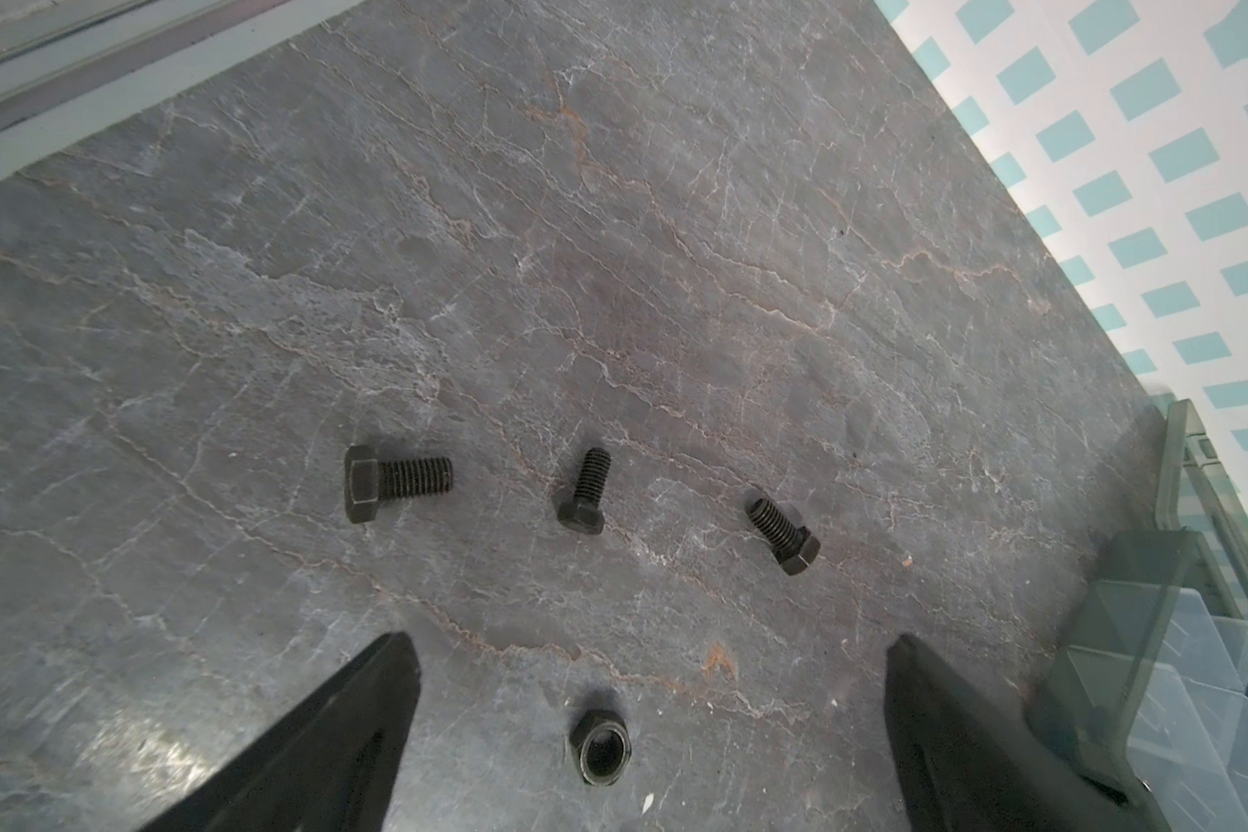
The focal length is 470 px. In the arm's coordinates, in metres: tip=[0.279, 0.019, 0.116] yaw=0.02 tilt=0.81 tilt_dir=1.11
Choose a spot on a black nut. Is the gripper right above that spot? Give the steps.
Black nut: pixel (603, 744)
Spot straight below the gripper: (522, 590)
Error right in the image ≈ 0.034 m
Error up in the image ≈ -0.057 m
Image right, in the arm's axes = (cos(yaw), sin(yaw)) = (cos(0.02), sin(0.02)) = (1.000, 0.020)
Image up, in the arm's axes = (-sin(yaw), cos(yaw)) = (-0.020, 1.000)
Move = error right × image right + error up × image up = 0.034 × (1.000, 0.020) + (-0.057) × (-0.020, 1.000) = (0.035, -0.056) m
Goal = tip + move = (0.279, 0.019) + (0.035, -0.056) = (0.314, -0.037) m
Distance to move = √(0.035² + (-0.056)²) = 0.066 m
Lined up (within 0.02 m)? 0.066 ≥ 0.02, so no
